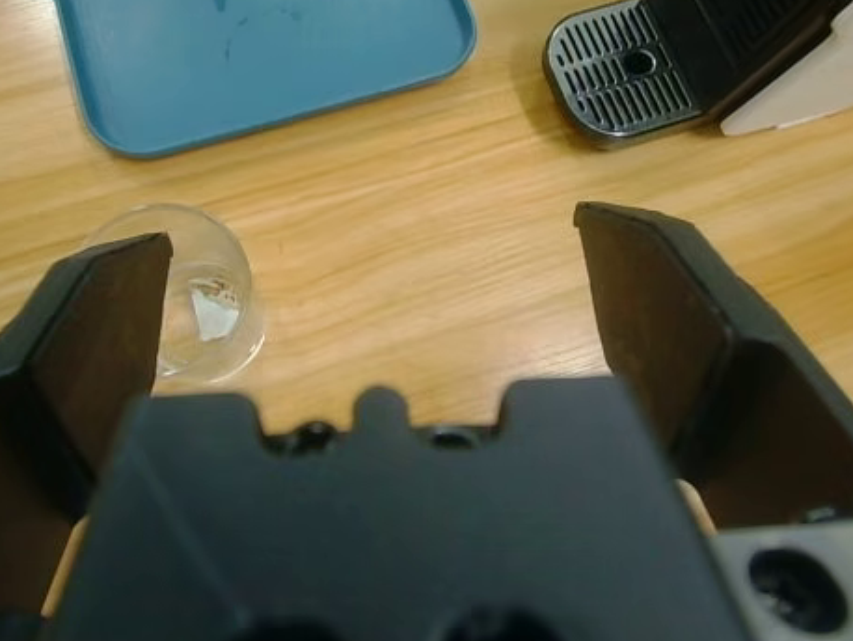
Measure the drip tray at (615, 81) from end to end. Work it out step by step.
True span ~ 8.4 cm
Endpoints: (581, 13), (645, 135)
Apparent span = sqrt((645 - 581)**2 + (135 - 13)**2) = 138 px
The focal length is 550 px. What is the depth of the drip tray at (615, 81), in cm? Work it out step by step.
Distance = focal length * true span / apparent span = 550 * 8.4 / 138 = 33.5 cm
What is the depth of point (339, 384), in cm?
29.2
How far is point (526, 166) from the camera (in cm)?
33.0
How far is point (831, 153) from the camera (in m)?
0.343
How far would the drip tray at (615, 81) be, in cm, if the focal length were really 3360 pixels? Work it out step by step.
Distance = focal length * true span / apparent span = 3360 * 8.4 / 138 = 204.5 cm
